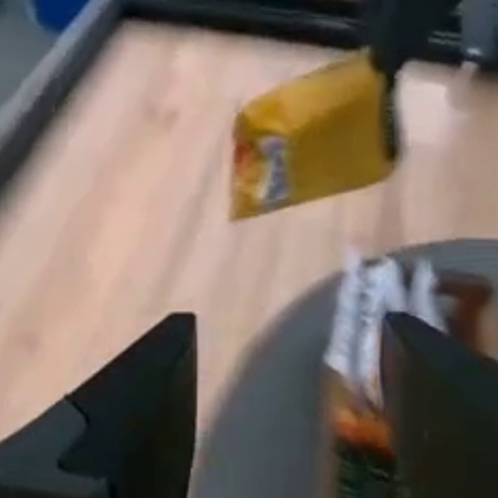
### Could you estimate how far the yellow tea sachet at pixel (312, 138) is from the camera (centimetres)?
About 25.1 cm

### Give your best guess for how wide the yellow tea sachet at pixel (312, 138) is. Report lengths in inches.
About 2.3 in

